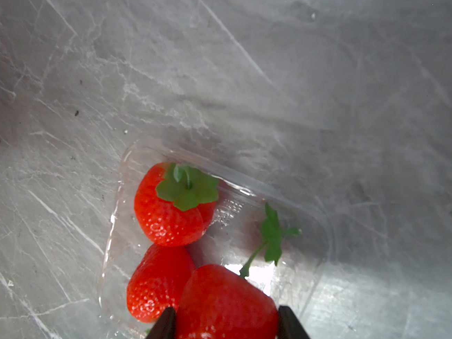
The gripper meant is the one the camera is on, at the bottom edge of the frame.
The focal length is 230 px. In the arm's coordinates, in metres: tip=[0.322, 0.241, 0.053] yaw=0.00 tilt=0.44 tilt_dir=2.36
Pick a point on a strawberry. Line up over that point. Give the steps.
Strawberry: at (177, 192)
Where the gripper would land: (228, 319)
Error right in the picture ≈ -0.028 m
Error up in the picture ≈ 0.046 m
Picture right, in the arm's axes = (cos(yaw), sin(yaw)) = (cos(0.00), sin(0.00)) = (1.000, 0.000)
Picture up, in the arm's axes = (-sin(yaw), cos(yaw)) = (0.000, 1.000)
Move = error right × picture right + error up × picture up = -0.028 × (1.000, 0.000) + 0.046 × (0.000, 1.000) = (-0.028, 0.046) m
New position = tip + move = (0.322, 0.241) + (-0.028, 0.046) = (0.294, 0.287) m
Length of the move = √((-0.028)² + 0.046²) = 0.054 m
Lined up to begin with (within 0.02 m)? 0.054 ≥ 0.02, so no
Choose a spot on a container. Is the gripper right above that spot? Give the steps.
Container: at (231, 239)
Where the gripper would land: (228, 319)
Error right in the picture ≈ -0.013 m
Error up in the picture ≈ 0.016 m
Picture right, in the arm's axes = (cos(yaw), sin(yaw)) = (cos(0.00), sin(0.00)) = (1.000, 0.000)
Picture up, in the arm's axes = (-sin(yaw), cos(yaw)) = (0.000, 1.000)
Move = error right × picture right + error up × picture up = -0.013 × (1.000, 0.000) + 0.016 × (0.000, 1.000) = (-0.013, 0.016) m
New position = tip + move = (0.322, 0.241) + (-0.013, 0.016) = (0.309, 0.257) m
Length of the move = √((-0.013)² + 0.016²) = 0.021 m
Lined up (within 0.02 m)? 0.021 ≥ 0.02, so no
